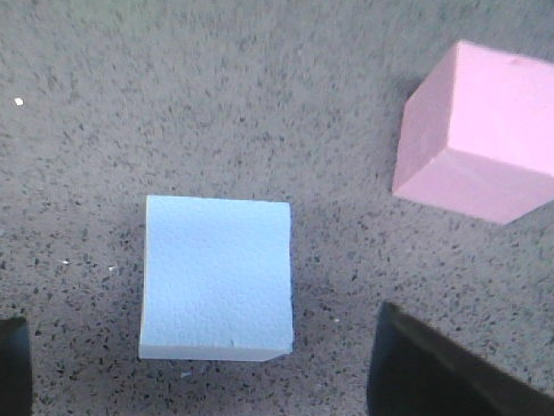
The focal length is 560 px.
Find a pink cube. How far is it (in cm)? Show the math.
Location: (482, 133)
Edges: (468, 214), (509, 54)
Size in pixels = √((509 − 468)² + (214 − 54)²) = 165 px
Physical size ≈ 8.0 cm
Distance = focal length × physical size / size in pixels = 560 × 8.0 / 165 = 27.2 cm
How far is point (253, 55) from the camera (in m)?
0.326
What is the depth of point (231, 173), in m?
0.300
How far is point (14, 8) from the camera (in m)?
0.323
